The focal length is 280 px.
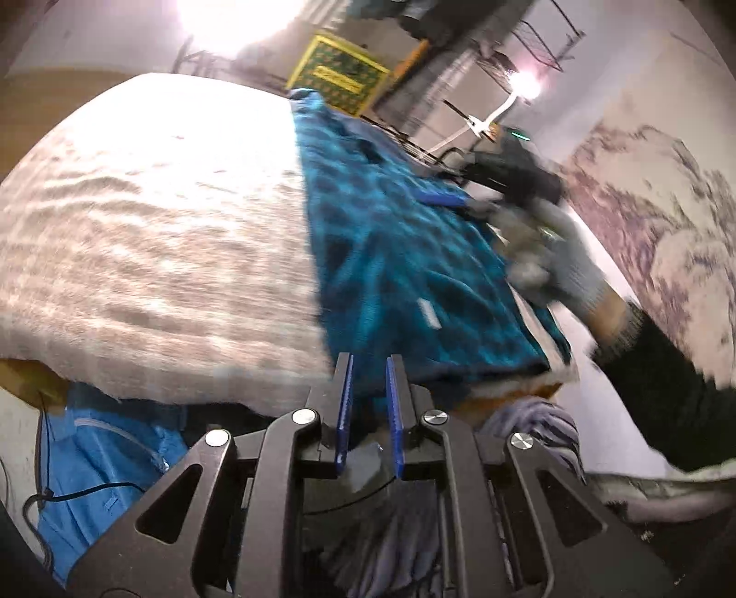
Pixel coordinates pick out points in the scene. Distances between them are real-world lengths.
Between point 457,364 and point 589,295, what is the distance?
0.169 metres

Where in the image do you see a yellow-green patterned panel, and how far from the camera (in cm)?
[340,73], 86.6 cm

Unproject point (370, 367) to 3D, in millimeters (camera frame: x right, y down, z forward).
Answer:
(2, 60, 218)

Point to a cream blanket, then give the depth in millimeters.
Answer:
(161,230), 196 millimeters

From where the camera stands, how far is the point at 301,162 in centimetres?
34.7

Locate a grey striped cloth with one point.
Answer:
(543, 428)

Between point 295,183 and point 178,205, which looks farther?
point 295,183

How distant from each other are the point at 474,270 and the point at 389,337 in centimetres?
27.0

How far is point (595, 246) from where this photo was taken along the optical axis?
1003 millimetres

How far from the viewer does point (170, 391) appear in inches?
5.77

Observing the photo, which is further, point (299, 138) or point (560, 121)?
point (560, 121)

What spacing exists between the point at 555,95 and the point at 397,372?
2.088 m

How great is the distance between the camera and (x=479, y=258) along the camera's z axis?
50.1cm

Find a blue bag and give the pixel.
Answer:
(92, 460)

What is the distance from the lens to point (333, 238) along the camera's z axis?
27.6cm

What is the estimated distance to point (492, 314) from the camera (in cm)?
38.3

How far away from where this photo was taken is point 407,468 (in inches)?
2.55

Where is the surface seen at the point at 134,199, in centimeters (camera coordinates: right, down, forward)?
(-22.7, -8.9, 19.3)

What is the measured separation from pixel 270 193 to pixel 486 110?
1.644 m

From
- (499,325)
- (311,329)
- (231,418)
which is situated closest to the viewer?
(231,418)

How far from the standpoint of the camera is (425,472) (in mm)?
65
